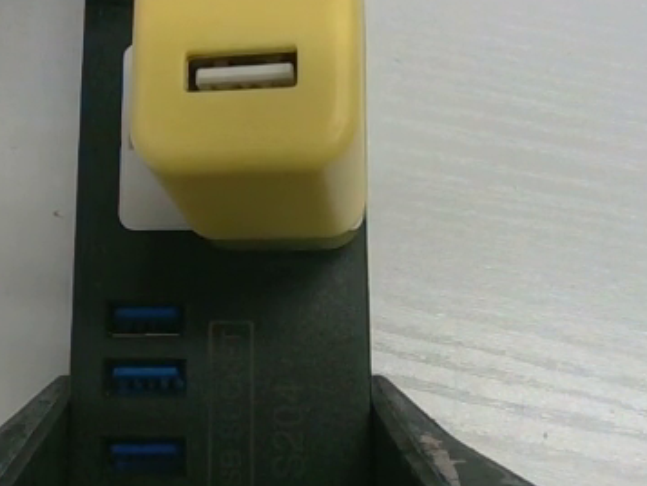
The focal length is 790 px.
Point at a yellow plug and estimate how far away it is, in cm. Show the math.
Location: (247, 28)
Edge pixels: (133, 51), (363, 51)
Size in the image = 363 - 133 = 230 px
True size ≈ 2.6 cm
Depth = focal length * true size / size in the image = 790 * 2.6 / 230 = 8.9 cm
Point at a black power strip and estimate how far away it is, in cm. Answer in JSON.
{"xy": [220, 369], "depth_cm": 12.5}
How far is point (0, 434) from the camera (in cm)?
11.2
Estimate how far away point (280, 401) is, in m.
0.123
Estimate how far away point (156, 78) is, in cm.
8.7
